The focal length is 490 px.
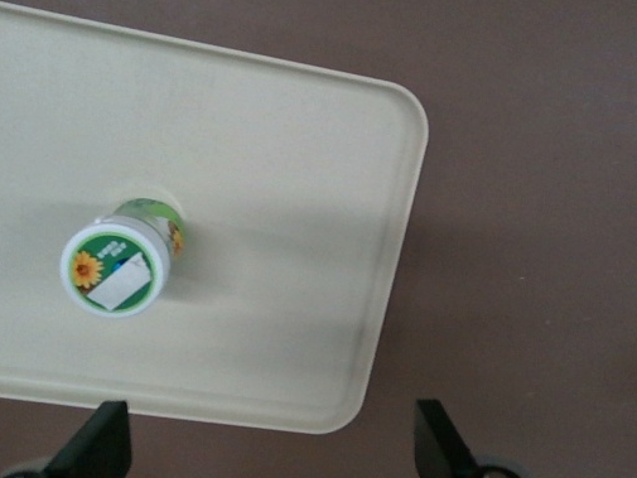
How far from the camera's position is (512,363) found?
0.399 m

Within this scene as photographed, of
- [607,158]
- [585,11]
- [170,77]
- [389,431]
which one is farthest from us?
[389,431]

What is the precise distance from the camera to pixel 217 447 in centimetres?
38.9

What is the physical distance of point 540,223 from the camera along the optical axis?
369mm

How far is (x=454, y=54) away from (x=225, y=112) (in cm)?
16.0

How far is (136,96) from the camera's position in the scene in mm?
311

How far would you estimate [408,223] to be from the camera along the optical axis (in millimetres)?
358

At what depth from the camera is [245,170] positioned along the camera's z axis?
13.08 inches

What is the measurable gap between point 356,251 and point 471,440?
0.200 m

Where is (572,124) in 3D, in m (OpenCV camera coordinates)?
(0.182, -0.083, 0.352)

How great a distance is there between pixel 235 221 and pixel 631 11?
30.9 centimetres

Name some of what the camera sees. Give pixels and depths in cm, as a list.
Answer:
- tray (275, 223): 34.4 cm

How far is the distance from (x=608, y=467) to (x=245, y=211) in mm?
395

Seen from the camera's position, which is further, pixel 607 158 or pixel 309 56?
pixel 607 158

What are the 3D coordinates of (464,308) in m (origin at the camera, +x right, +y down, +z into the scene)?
(0.113, 0.054, 0.381)

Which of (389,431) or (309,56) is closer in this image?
(309,56)

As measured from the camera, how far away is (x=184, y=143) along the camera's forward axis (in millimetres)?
323

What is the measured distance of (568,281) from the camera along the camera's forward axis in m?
0.385
